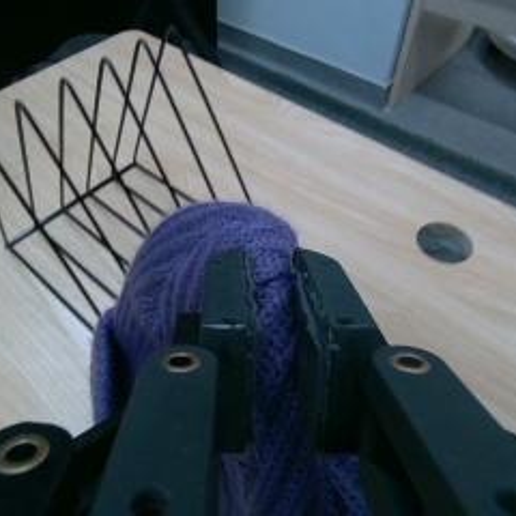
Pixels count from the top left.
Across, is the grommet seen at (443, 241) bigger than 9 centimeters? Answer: no
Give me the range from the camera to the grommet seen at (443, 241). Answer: Measured from the camera, the grommet seen at (443, 241) is 0.424 meters away.
